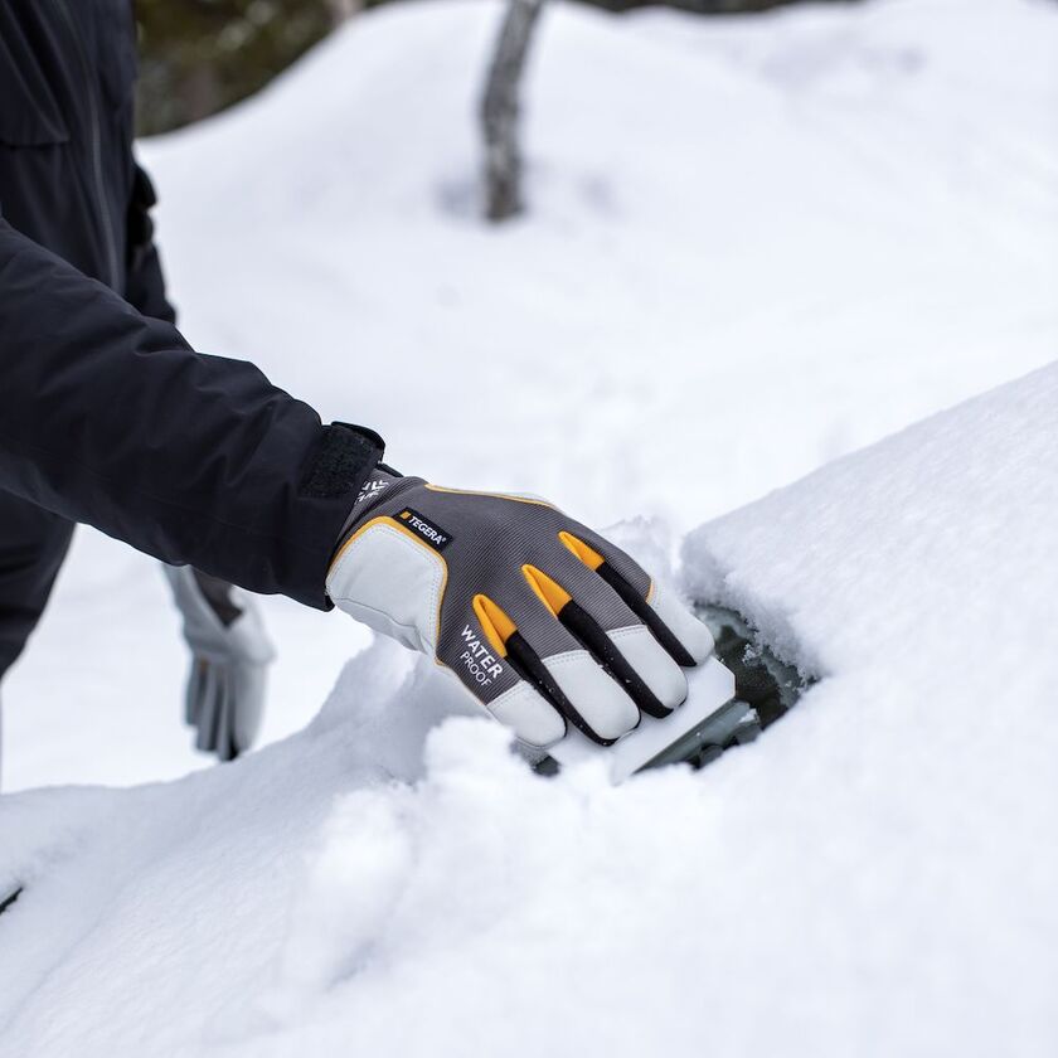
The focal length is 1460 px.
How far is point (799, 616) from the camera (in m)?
0.77
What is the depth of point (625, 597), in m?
0.81
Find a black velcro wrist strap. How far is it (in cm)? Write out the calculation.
Location: (341, 461)
Edges: (309, 495), (372, 430)
Apparent span = sqrt((372 - 309)**2 + (495 - 430)**2) = 91 px
Actual span ~ 5.0 cm
Depth = focal length * actual span / apparent span = 1460 * 5.0 / 91 = 80.2 cm
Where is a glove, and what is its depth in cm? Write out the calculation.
Location: (515, 608)
Edges: (345, 525), (685, 692)
Apparent span = sqrt((685 - 345)**2 + (692 - 525)**2) = 379 px
Actual span ~ 20.5 cm
Depth = focal length * actual span / apparent span = 1460 * 20.5 / 379 = 79.0 cm
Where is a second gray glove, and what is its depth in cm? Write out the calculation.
Location: (223, 661)
Edges: (205, 573), (238, 755)
Apparent span = sqrt((238 - 205)**2 + (755 - 573)**2) = 185 px
Actual span ~ 18.3 cm
Depth = focal length * actual span / apparent span = 1460 * 18.3 / 185 = 144.4 cm
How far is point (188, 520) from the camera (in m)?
0.76
